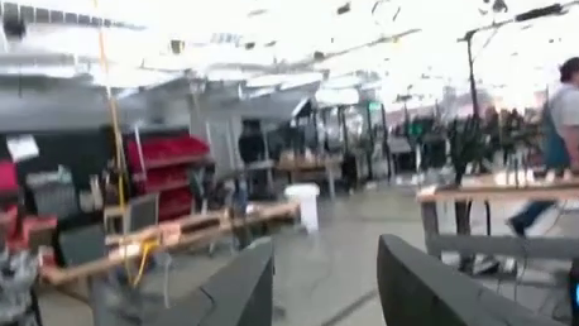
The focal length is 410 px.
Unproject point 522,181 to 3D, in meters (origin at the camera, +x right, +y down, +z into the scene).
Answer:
(1.314, 0.106, 2.315)

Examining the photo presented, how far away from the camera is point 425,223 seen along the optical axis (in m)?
2.752

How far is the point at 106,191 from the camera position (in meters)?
4.988

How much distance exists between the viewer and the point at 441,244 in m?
2.670

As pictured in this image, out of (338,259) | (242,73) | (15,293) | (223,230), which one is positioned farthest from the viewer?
(242,73)

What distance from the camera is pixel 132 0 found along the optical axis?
440.0 centimetres

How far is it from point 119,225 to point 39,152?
2359mm

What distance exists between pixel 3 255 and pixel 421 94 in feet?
17.271

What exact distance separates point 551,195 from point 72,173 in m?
4.958

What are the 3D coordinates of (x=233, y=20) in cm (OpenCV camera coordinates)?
(-68.0, -170.6, 500.7)

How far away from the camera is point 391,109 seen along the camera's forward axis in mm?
6111

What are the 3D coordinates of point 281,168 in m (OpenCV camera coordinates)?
(-0.125, 0.093, 6.139)

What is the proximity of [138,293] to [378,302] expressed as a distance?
2213 millimetres

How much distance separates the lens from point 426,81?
573.8 cm

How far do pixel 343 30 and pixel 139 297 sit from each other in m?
3.826

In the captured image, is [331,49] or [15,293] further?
[331,49]

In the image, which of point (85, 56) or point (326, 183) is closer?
point (85, 56)

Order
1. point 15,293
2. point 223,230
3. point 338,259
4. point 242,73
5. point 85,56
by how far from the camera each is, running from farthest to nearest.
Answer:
point 242,73
point 85,56
point 338,259
point 223,230
point 15,293

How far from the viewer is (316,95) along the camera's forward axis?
6.193 m

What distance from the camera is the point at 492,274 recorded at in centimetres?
262.3

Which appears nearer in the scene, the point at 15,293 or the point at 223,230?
the point at 15,293

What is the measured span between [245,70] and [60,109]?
2.485m

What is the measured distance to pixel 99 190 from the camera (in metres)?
4.973
